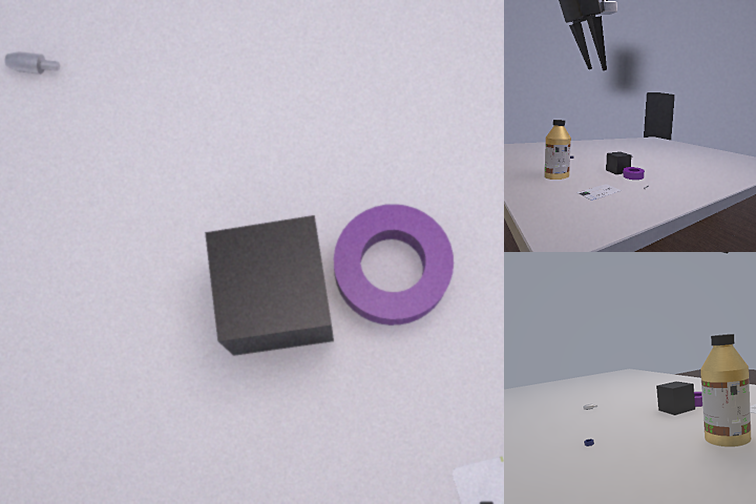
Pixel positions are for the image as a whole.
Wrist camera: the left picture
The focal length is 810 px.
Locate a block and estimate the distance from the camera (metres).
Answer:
(269, 285), 0.376 metres

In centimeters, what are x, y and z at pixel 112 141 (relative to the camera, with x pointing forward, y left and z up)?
(46.1, 8.0, 6.3)

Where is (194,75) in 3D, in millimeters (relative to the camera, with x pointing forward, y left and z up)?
(466, 33, 101)

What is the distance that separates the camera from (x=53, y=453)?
42.1 cm

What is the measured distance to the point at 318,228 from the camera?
0.434m

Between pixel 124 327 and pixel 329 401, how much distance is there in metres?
0.115

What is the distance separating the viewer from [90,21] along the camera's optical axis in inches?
18.99

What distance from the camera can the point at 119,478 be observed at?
41.4 cm

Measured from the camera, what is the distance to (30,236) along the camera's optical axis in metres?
0.453

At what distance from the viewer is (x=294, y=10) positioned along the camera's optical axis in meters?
0.468

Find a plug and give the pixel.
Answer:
[30,62]

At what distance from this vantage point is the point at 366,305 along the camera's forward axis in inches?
15.82

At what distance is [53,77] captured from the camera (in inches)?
18.74

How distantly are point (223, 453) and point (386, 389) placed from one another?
8.9 centimetres

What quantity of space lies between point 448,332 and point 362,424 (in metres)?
0.064

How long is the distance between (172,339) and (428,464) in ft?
0.471
